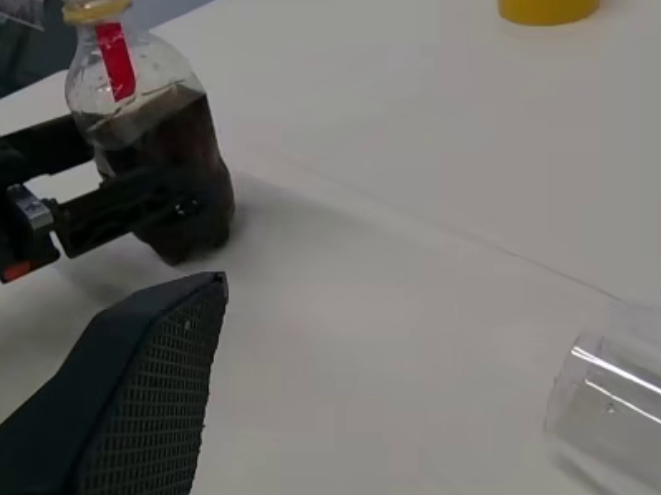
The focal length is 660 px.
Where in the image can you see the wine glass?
[643, 437]

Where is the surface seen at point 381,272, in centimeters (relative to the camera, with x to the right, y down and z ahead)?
(2.7, 1.3, 33.5)

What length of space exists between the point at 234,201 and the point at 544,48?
0.909 ft

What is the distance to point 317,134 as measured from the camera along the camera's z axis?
452mm

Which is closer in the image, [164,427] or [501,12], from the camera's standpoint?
[164,427]

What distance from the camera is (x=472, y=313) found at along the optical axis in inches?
11.90

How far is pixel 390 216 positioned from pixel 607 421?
16.7 centimetres

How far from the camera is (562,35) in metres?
0.501

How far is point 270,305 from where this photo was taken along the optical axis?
33.2 centimetres

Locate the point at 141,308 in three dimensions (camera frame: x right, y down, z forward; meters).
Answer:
(-0.023, 0.007, 0.082)

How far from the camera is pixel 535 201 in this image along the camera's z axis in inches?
13.95

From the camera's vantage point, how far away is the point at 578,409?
251 millimetres

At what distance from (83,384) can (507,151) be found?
360 millimetres

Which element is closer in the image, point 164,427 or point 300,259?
point 164,427

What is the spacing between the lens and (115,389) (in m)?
0.067

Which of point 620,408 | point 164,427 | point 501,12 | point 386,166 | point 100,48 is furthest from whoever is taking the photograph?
point 501,12

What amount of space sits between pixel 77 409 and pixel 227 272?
294mm

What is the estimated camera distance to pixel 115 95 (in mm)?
318
